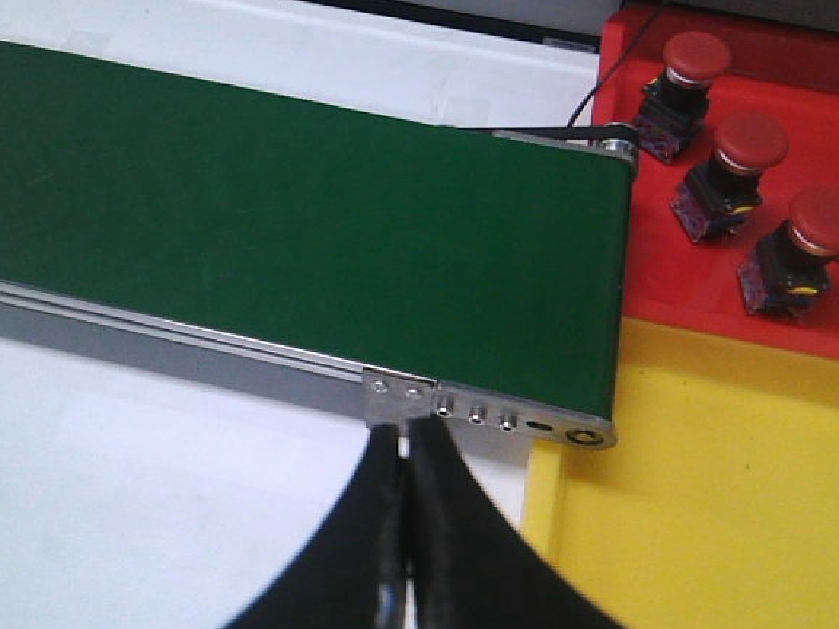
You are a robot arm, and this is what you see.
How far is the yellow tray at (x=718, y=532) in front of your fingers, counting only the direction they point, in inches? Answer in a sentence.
Looking down the gripper's axis, the fingertips are behind the yellow tray at (x=718, y=532) by 7.4 in.
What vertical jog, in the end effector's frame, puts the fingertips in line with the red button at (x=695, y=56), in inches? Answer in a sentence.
In gripper coordinates, the vertical correction needed to align with the red button at (x=695, y=56) is 1.9 in up.
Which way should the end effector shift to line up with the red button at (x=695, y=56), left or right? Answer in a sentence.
To center on the red button at (x=695, y=56), the arm must translate right.
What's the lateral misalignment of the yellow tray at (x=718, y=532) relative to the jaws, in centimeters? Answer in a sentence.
The left-right offset of the yellow tray at (x=718, y=532) with respect to the end effector is 14.9 cm to the right.
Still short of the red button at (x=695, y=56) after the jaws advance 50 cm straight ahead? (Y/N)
N
